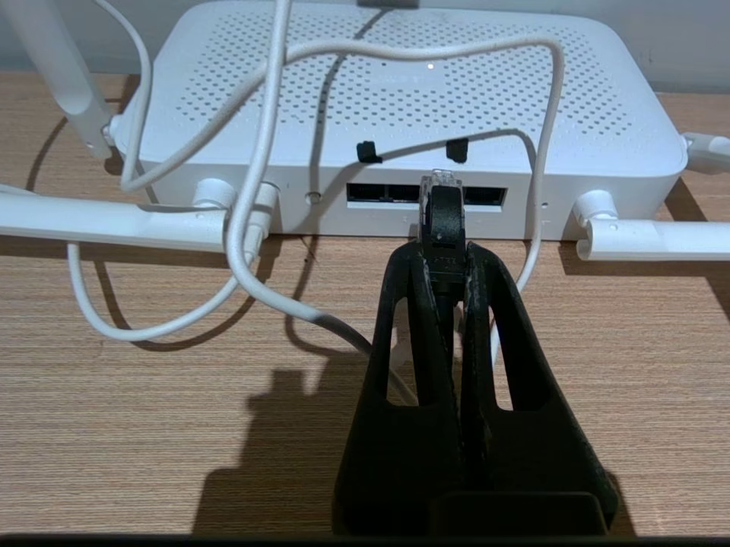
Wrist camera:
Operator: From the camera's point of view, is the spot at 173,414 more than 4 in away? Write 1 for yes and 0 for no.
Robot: 1
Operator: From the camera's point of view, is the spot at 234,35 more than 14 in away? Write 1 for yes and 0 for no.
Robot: 0
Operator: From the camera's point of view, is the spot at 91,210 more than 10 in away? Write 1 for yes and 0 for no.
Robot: 0
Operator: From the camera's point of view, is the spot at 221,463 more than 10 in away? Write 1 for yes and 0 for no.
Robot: 0
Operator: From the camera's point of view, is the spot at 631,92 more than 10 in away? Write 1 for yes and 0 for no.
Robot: 0
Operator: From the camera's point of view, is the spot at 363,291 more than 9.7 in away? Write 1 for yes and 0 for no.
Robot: 0
